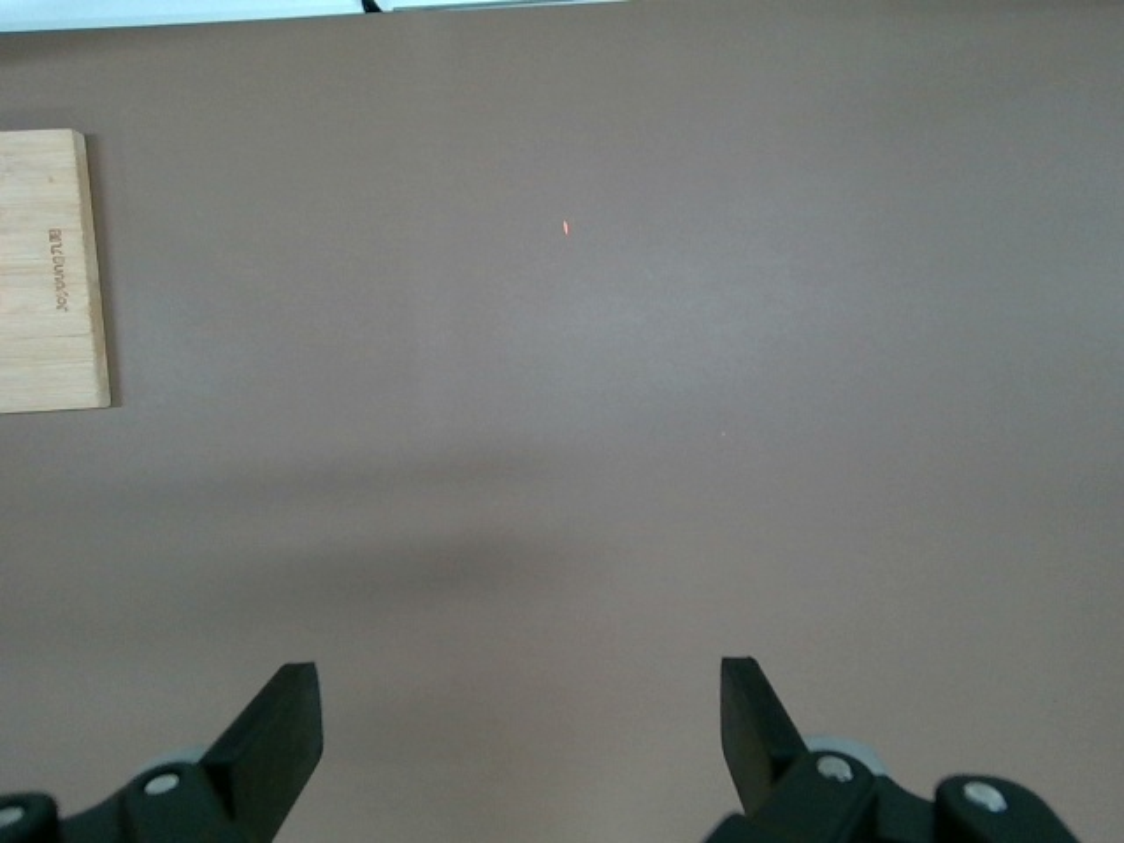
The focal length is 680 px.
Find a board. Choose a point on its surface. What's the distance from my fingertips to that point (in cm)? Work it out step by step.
Where the fingertips would meet: pixel (521, 671), depth: about 16.4 cm
Board: pixel (53, 332), depth: about 58.3 cm
Forward = object depth - fingertip depth = 58.3 - 16.4 = 41.9 cm
Right of the fingertips: about -43.3 cm
Down from the fingertips: about -13.9 cm
Distance = sqrt(forward^2 + right^2 + down^2) = sqrt(41.9^2 + (-43.3)^2 + (-13.9)^2) = 61.8 cm
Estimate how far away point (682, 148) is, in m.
0.594
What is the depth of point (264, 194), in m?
0.594
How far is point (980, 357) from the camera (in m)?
0.609
